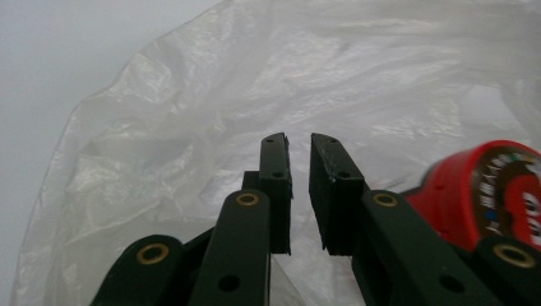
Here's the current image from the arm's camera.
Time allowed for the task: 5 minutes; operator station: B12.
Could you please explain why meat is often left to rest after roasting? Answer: Resting lets the juices settle back through the meat, so less is lost when it is carved.
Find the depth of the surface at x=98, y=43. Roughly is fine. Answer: Estimated at 6 inches.
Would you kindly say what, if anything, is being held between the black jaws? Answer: Nothing is being held between the jaws, as there is an empty gap between them.
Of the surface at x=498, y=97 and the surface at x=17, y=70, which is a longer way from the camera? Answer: The surface at x=498, y=97 is more distant.
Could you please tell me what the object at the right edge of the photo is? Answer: It is a red, rounded, can-like container with a dark patterned label, partly out of view.
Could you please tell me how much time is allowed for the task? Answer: 5 minutes
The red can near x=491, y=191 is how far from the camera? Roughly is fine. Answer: The camera is 3 inches from the red can near x=491, y=191.
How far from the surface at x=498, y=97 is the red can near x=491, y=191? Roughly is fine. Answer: approx 8 inches
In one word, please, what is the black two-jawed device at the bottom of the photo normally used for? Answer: Gripping
